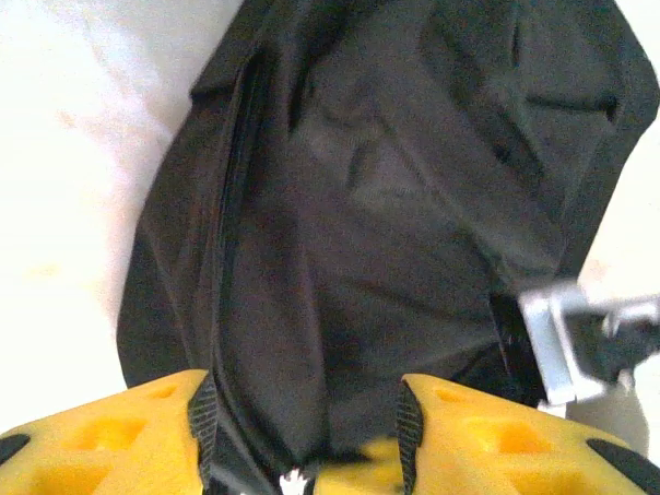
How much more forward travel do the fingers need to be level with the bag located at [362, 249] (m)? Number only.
0.127
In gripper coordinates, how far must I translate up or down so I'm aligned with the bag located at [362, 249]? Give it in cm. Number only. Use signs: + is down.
3.2
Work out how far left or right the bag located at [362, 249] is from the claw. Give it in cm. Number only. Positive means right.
2.9
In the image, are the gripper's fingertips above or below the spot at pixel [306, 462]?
above
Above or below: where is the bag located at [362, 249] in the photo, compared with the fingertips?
above
